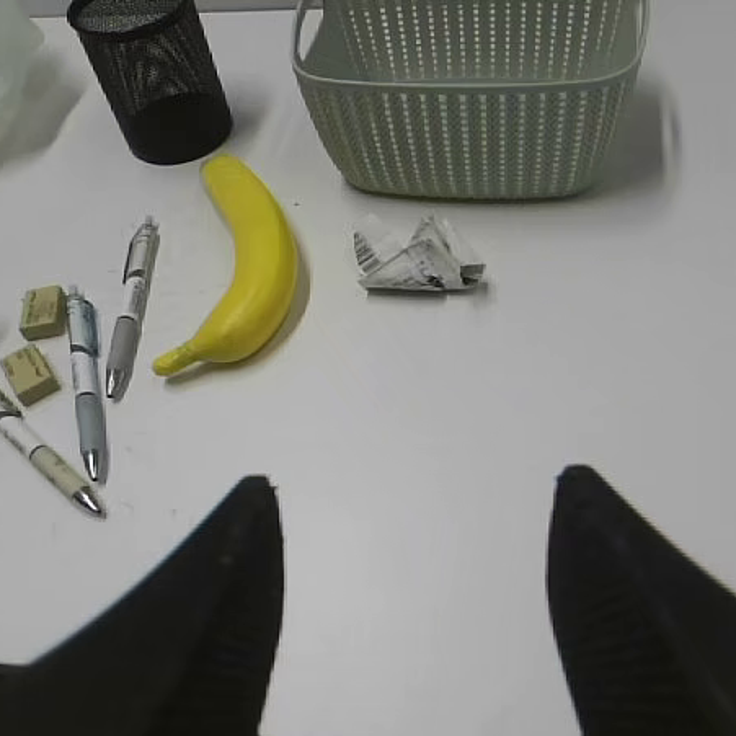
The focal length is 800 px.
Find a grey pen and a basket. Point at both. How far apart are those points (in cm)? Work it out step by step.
Grey pen: pixel (144, 248), depth: about 50.9 cm
Basket: pixel (441, 98), depth: about 44.4 cm
Gap across the image: about 20.1 cm
Depth gap = 50.9 - 44.4 = 6.5 cm
Distance = sqrt(gap across the image^2 + depth gap^2) = sqrt(20.1^2 + 6.5^2) = 21.1 cm
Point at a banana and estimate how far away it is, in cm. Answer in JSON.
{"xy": [252, 309], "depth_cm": 43.5}
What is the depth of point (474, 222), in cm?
50.2
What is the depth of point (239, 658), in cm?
9.6
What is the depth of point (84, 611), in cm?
36.5
